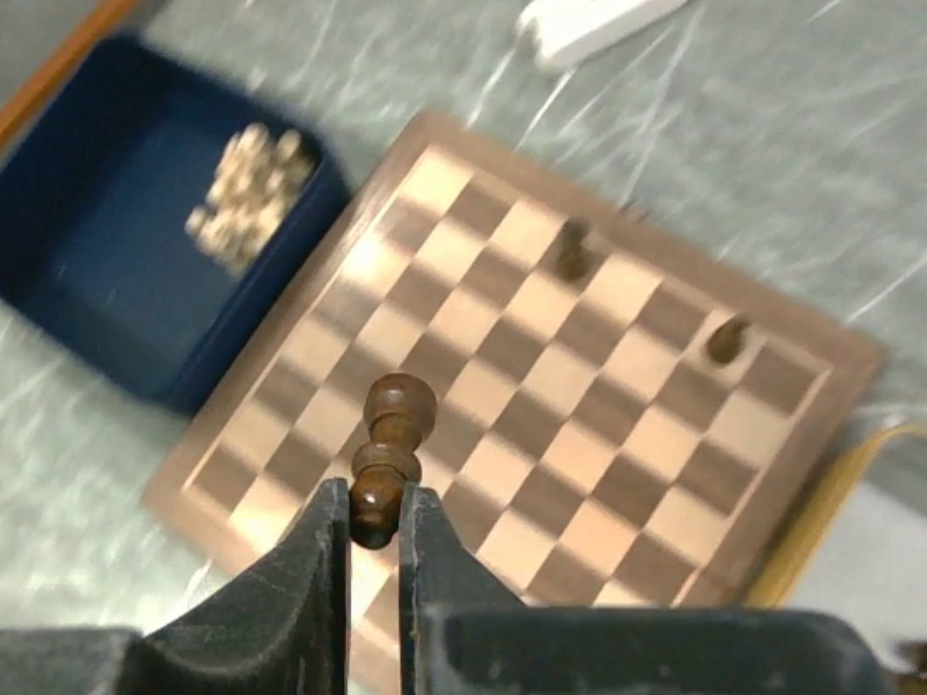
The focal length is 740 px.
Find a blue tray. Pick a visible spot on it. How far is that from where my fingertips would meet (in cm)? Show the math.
Where the fingertips would meet: pixel (386, 498), depth ≈ 14.9 cm
Blue tray: pixel (74, 242), depth ≈ 49.5 cm
Forward = object depth - fingertip depth = 49.5 - 14.9 = 34.6 cm
Right of the fingertips ≈ -22.4 cm
Down from the fingertips ≈ -12.8 cm
Distance = √(forward² + right² + down²) = √(34.6² + (-22.4)² + (-12.8)²) = 43.2 cm
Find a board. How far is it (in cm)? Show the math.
Pixel: (621, 455)
Opposite edges: (272, 309), (754, 562)
Size in the image = √((754 - 272)² + (562 - 309)²) = 544 px
Actual size ≈ 29.0 cm
Distance = focal length · actual size / size in the image = 740 · 29.0 / 544 = 39.4 cm
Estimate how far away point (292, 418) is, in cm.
41.5
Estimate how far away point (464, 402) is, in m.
0.399
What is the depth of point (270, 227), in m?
0.439
